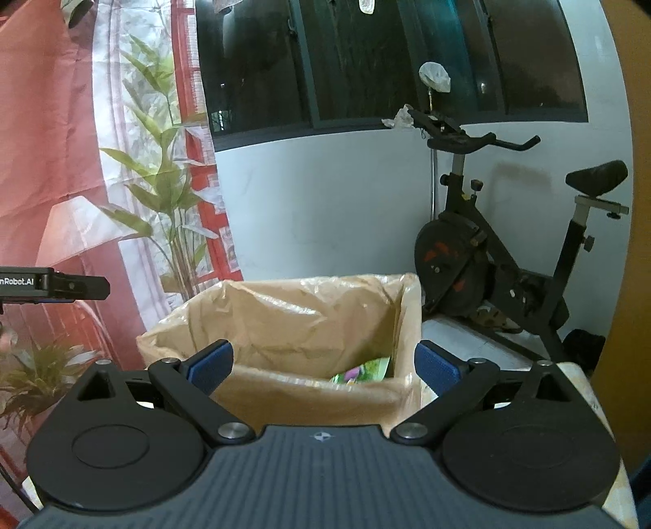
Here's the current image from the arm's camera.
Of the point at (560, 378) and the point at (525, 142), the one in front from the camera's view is the point at (560, 378).
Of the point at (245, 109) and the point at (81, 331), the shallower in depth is the point at (81, 331).
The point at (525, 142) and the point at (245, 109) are 1.26 meters apart.
